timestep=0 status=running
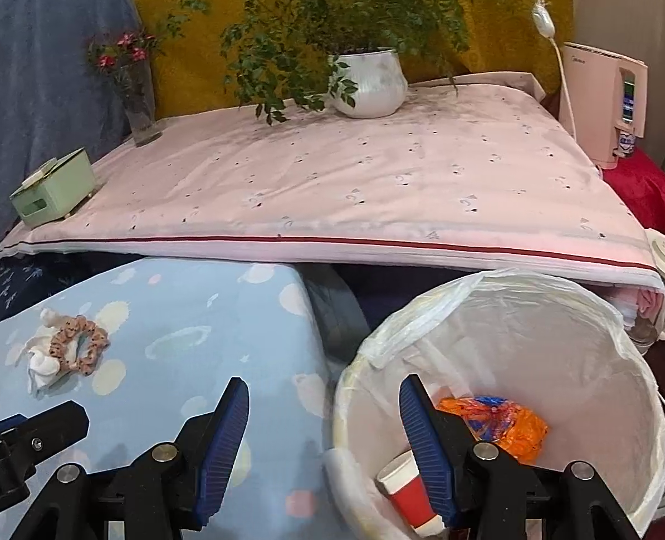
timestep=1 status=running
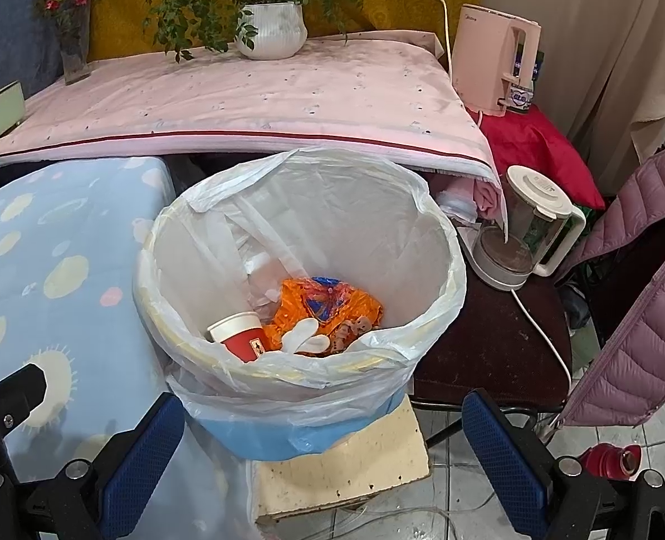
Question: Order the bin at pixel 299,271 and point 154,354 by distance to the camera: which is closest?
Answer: Point 154,354.

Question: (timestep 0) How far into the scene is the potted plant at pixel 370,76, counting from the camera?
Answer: Approximately 0.565 m.

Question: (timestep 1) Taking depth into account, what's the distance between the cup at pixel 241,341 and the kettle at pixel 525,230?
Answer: Approximately 0.517 m.

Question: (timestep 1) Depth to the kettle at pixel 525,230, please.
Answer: Approximately 0.556 m.

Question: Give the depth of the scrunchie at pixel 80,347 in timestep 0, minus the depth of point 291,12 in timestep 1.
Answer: -0.270 m.

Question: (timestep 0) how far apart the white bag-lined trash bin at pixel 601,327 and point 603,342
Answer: Approximately 0.012 m.

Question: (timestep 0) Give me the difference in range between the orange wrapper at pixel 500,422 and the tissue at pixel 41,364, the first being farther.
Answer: Approximately 0.071 m.

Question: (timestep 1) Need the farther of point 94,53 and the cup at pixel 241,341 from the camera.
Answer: Point 94,53.

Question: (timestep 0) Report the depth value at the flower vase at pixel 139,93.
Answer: Approximately 0.875 m.

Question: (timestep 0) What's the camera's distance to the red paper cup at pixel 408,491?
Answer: Approximately 0.263 m.

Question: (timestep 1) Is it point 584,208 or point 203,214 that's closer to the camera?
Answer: Point 203,214.

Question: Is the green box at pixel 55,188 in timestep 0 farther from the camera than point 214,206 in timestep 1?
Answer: Yes.

